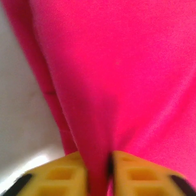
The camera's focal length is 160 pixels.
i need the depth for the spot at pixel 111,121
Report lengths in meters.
Around 0.114 m.

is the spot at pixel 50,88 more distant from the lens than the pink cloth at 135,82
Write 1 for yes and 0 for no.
0

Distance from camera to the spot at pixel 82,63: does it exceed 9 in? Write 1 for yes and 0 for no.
0

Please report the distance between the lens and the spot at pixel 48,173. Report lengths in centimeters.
6.6 cm.

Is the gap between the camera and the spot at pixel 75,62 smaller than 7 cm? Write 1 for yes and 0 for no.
0

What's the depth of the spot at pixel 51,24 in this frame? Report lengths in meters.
Around 0.093 m.

